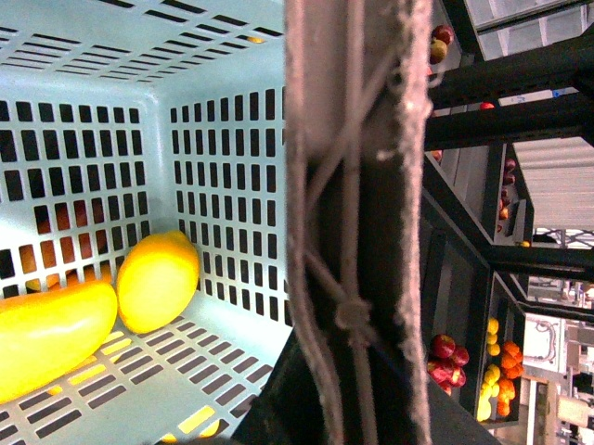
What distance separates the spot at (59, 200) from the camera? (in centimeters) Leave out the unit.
26.4
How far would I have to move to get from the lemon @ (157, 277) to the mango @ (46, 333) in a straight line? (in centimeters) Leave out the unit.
8.1
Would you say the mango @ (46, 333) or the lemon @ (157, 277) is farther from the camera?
lemon
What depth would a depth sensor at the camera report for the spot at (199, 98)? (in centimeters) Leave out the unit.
28.5
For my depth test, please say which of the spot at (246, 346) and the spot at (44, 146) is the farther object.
spot at (246, 346)
